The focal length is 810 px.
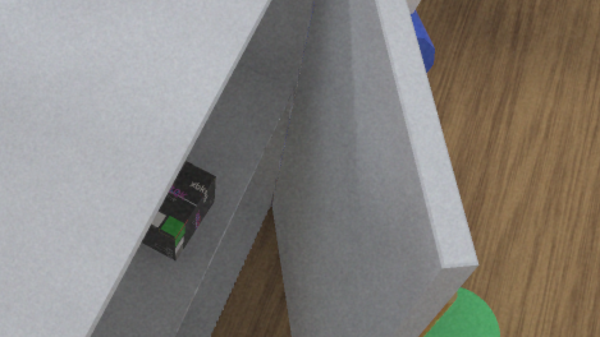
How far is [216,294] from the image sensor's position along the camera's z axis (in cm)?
66.2

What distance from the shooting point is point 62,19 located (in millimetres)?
325

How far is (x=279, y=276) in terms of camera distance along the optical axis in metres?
0.683

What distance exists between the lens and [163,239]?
0.456 metres

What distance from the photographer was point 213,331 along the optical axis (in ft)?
2.141

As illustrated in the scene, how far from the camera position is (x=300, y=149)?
555 millimetres

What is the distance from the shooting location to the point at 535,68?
0.825m

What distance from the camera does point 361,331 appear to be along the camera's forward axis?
42.1cm

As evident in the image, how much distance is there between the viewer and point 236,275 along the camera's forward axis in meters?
0.672
